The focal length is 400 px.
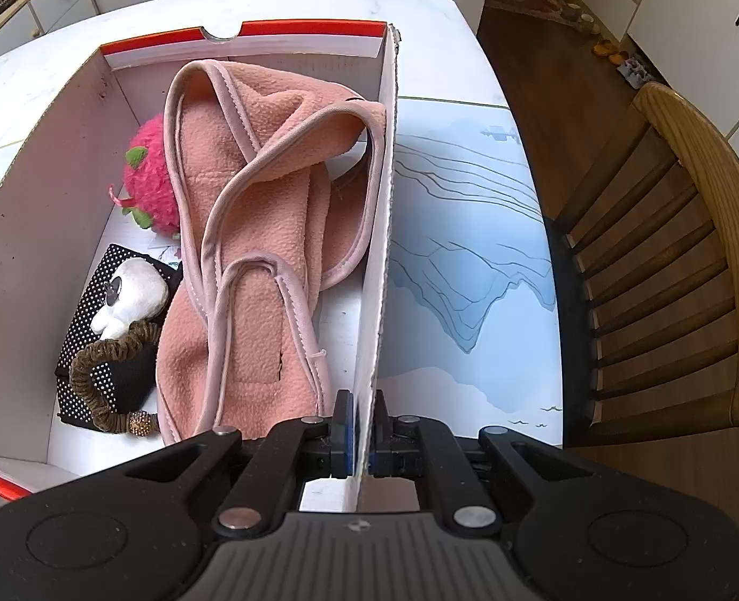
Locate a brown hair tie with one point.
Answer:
[111,371]

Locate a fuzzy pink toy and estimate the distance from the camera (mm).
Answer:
(151,189), 192 mm

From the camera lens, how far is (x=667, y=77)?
1.353 m

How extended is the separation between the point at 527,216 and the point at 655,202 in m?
1.364

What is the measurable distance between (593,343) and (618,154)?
11.89 inches

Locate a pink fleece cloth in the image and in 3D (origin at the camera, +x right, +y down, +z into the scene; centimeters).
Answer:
(266,248), at (-4.6, -2.4, 17.4)

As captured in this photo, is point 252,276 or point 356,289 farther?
point 356,289

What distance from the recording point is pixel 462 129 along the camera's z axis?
29.9cm

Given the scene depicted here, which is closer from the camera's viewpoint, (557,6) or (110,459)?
(110,459)

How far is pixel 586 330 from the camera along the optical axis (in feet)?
1.911

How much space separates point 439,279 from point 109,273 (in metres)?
0.218

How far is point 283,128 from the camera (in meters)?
0.167

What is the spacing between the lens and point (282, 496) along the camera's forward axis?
2.39 inches

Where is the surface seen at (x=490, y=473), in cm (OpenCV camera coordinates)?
(2.7, 3.8, 7.9)

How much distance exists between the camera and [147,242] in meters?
0.242

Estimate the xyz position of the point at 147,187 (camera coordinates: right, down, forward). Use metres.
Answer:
(-0.124, -0.064, 0.192)

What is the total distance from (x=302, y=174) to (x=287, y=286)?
55 mm

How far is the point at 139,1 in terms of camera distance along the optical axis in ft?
2.672

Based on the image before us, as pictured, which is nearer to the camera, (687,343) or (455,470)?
(455,470)

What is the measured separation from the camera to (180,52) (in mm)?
205
